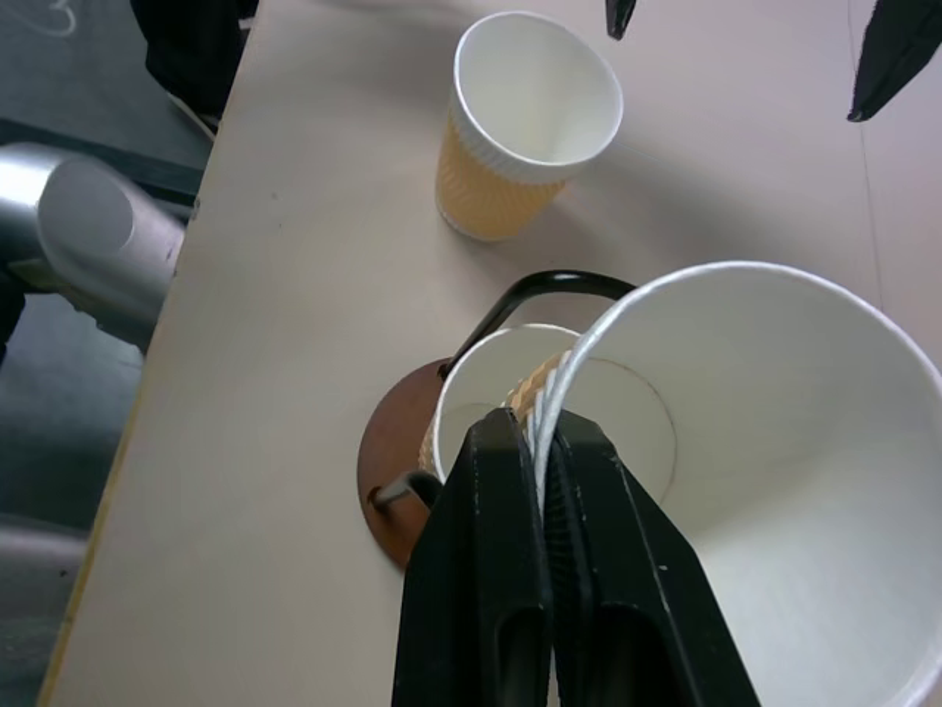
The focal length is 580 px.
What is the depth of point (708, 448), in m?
0.140
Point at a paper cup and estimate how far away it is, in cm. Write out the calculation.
Location: (535, 106)
Edge pixels: (436, 189), (584, 41)
Size in pixels = √((584 - 436)² + (189 - 41)²) = 209 px
Real size ≈ 9.4 cm
Depth = focal length × real size / size in pixels = 580 × 9.4 / 209 = 26.1 cm
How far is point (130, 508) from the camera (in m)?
0.233
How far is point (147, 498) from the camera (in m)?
0.235
